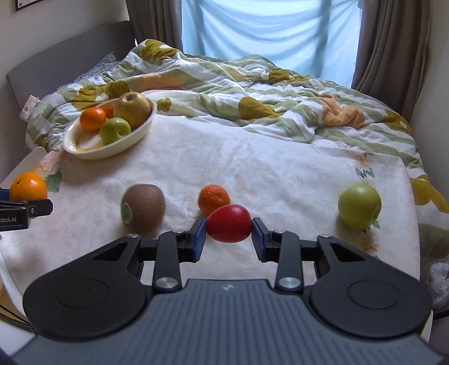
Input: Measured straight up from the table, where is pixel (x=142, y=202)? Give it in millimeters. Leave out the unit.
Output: 37
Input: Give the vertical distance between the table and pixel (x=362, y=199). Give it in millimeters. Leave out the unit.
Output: 41
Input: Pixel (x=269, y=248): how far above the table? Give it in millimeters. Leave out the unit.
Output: 105
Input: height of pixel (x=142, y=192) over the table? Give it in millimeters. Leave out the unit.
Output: 38
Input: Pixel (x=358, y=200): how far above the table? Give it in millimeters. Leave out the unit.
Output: 38
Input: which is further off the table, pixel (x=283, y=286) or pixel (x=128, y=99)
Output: pixel (x=283, y=286)
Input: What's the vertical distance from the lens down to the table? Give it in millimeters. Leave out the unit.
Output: 199
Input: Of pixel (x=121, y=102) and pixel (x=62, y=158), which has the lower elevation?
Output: pixel (x=62, y=158)
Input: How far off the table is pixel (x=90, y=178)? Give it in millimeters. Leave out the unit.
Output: 0
